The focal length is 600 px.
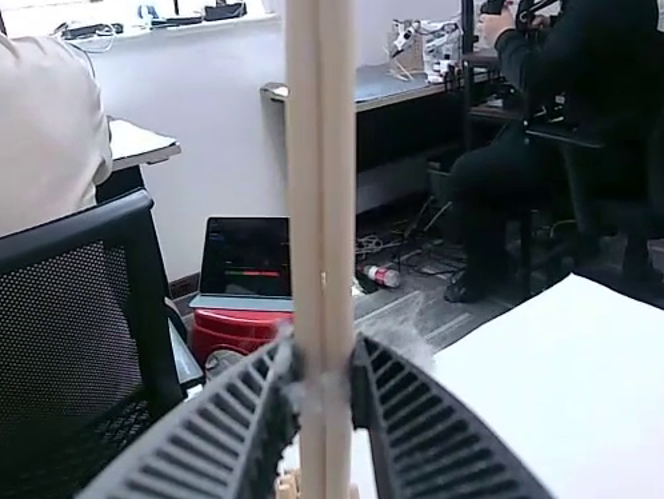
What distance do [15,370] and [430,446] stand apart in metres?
0.525

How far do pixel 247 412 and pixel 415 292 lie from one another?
1.939 meters

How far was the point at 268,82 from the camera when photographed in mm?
2082

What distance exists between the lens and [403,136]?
2355 mm

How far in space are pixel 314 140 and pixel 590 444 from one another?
0.428m

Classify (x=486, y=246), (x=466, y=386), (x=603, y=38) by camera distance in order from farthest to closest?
(x=486, y=246) > (x=603, y=38) > (x=466, y=386)

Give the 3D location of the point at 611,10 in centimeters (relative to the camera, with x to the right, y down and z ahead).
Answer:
(61.1, -52.4, 131.5)

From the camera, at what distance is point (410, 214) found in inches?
98.35

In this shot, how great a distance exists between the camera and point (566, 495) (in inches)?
16.51

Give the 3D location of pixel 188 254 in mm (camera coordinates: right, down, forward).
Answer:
(-504, 16, 2129)

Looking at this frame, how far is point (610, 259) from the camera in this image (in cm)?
183.7

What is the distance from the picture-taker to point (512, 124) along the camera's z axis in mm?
1737

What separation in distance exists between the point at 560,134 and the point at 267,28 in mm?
1044

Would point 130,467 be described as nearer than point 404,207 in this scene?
Yes

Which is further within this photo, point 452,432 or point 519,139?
point 519,139

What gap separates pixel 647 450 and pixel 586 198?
124.0 cm

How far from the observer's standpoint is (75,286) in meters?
0.529

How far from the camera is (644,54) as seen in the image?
4.382 ft

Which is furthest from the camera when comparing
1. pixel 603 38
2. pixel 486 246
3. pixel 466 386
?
pixel 486 246

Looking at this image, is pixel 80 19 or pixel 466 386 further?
pixel 80 19

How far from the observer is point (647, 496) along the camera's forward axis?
16.27 inches

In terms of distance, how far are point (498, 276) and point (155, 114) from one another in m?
1.202

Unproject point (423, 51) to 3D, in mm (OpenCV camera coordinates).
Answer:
(315, -682, 2067)
